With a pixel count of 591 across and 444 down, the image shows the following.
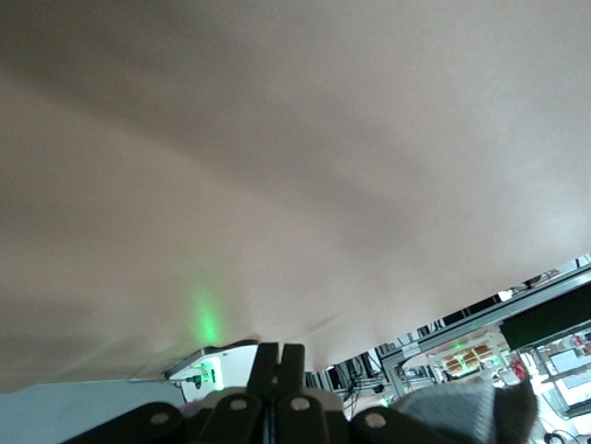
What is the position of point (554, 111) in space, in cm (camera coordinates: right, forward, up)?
(30.5, 52.0, 13.0)

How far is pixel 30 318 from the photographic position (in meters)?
0.571

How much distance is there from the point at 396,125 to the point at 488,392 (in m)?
0.318

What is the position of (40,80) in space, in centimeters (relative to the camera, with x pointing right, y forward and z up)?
(-16.3, 29.0, 9.1)

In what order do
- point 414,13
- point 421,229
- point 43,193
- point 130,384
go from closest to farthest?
1. point 414,13
2. point 43,193
3. point 421,229
4. point 130,384

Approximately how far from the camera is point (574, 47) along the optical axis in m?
0.424

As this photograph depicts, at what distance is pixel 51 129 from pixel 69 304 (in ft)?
1.027

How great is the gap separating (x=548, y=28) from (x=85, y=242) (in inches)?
19.06

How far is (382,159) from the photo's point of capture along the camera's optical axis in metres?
0.497

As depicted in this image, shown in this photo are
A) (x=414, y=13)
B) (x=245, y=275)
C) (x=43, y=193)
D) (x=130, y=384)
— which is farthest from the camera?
(x=130, y=384)

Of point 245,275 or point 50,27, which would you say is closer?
point 50,27

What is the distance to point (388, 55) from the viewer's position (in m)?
0.361

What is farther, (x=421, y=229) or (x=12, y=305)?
(x=421, y=229)

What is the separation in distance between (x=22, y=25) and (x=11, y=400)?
75.5cm

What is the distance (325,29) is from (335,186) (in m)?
0.221

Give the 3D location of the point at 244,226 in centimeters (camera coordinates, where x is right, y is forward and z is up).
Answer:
(-5.9, 53.4, -0.5)

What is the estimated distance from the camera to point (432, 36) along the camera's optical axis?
0.358 meters

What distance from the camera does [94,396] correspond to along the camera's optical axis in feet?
2.959

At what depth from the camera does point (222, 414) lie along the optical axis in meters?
0.116

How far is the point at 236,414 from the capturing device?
116 millimetres

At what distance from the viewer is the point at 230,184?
451 millimetres

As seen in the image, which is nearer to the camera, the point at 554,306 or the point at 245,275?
the point at 245,275

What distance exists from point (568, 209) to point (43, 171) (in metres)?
0.888
